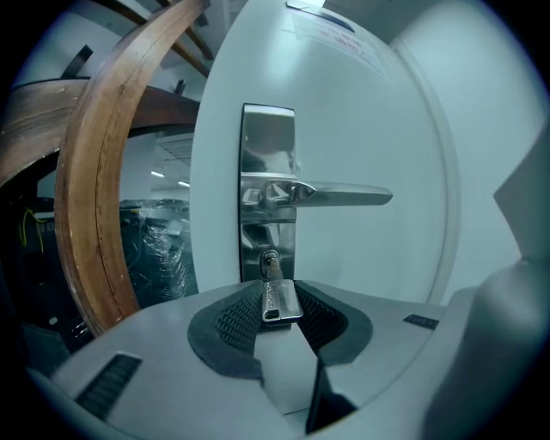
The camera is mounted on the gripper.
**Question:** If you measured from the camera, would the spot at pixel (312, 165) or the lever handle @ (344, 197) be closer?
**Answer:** The closer one is the lever handle @ (344, 197).

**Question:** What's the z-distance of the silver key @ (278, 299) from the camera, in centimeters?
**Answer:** Estimated at 9.2 centimeters.

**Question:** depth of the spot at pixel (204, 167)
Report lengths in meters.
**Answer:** About 0.128 meters from the camera.

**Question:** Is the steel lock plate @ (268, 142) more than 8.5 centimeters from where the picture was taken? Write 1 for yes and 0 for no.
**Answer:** 1

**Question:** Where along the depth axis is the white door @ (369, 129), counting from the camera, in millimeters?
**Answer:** 178 millimeters from the camera.

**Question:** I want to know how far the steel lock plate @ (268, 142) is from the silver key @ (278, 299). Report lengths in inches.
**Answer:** My estimate is 6.3 inches.

